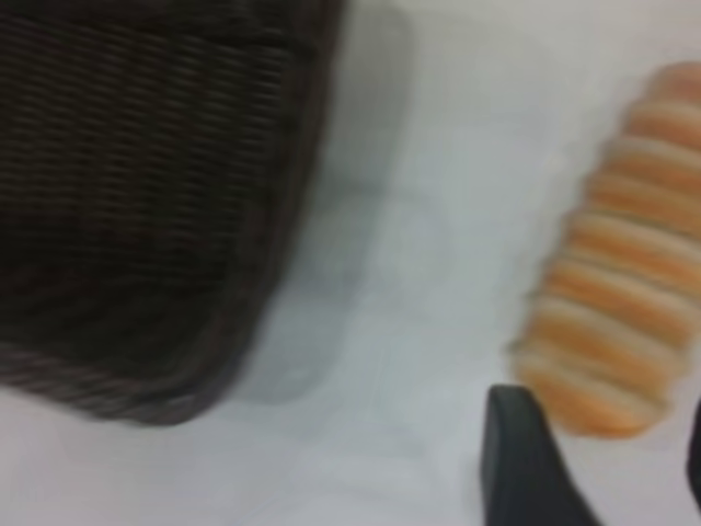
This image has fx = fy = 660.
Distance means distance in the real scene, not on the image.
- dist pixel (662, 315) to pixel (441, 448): 10.5 centimeters.
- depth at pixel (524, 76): 30.3 centimeters.
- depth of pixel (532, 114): 29.9 centimeters.
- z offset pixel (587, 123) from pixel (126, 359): 5.8 centimeters.
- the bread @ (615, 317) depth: 24.3 centimeters.
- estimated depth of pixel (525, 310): 28.7 centimeters.
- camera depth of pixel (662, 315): 23.9 centimeters.
